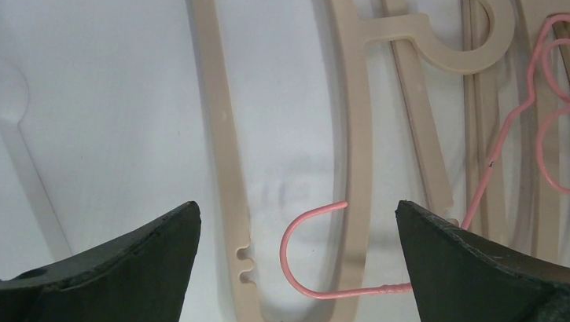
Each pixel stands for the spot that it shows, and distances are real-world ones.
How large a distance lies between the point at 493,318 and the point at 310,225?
16.4 cm

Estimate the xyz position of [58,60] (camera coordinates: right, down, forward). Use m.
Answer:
(-0.156, -0.069, 0.241)

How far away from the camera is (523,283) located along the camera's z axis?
0.06 m

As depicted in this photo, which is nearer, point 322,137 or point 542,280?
point 542,280

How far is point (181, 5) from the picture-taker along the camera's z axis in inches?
10.01

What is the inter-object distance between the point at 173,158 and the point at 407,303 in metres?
0.19

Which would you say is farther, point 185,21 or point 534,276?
point 185,21

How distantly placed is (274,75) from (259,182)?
8.0 centimetres

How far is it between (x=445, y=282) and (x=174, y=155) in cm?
18.9

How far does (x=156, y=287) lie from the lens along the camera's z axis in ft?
0.35

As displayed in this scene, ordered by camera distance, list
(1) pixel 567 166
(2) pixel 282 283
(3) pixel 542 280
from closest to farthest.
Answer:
1. (3) pixel 542 280
2. (2) pixel 282 283
3. (1) pixel 567 166

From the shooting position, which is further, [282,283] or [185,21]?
[185,21]

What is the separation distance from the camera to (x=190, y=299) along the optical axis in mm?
220

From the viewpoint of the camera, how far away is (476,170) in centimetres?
24.2

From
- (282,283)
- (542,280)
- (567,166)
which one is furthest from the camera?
(567,166)

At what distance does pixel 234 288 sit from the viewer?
21.8 cm

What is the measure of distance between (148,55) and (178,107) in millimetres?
44

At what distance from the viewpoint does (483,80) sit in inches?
9.81

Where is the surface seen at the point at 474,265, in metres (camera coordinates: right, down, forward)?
(0.047, 0.026, 0.080)

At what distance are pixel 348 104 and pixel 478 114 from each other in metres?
0.10

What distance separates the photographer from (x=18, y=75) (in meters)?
0.23

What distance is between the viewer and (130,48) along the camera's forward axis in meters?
0.25

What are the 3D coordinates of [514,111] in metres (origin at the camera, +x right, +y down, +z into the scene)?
(0.175, -0.038, 0.248)
